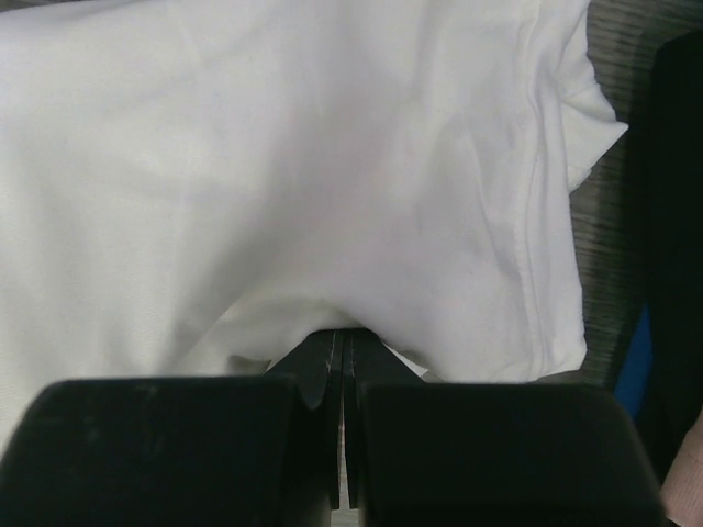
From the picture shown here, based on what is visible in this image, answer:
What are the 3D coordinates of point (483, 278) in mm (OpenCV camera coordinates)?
(37, 4, 121)

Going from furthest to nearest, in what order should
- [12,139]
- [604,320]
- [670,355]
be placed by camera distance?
[604,320] → [670,355] → [12,139]

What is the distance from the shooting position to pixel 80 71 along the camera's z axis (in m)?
0.108

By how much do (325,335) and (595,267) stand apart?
104mm

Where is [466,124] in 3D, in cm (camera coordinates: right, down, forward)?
(3.1, -3.7, 11.6)

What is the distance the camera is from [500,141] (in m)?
0.118

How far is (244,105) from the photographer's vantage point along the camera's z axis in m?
0.111

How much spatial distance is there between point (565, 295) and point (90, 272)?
14.5 cm

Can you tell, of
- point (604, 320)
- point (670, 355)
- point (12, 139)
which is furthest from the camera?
point (604, 320)

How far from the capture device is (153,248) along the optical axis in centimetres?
12.1

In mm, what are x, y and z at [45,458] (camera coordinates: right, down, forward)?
(-22, 14, 31)

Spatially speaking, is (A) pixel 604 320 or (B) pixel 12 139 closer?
(B) pixel 12 139

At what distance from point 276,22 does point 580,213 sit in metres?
0.114

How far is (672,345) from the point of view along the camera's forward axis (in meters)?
0.130

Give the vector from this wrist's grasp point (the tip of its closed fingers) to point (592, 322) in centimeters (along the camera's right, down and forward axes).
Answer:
(9.2, 0.4, 0.9)

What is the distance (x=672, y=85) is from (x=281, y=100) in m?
0.107

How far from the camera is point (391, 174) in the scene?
0.115 m

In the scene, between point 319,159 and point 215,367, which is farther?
point 215,367

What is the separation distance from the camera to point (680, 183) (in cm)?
12.1

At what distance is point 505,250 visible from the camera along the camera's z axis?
12.2 cm

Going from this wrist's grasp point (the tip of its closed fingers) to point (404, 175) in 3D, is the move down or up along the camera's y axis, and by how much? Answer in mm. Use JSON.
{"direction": "up", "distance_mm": 42}

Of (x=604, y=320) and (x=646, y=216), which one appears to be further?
(x=604, y=320)

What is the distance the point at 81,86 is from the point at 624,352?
19.8 centimetres

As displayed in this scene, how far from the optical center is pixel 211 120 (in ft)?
0.364

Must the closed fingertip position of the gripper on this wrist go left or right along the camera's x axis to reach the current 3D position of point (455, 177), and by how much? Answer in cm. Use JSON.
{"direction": "right", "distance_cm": 3.0}

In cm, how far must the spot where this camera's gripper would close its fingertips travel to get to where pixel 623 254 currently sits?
10.1

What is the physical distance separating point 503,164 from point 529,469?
0.102 meters
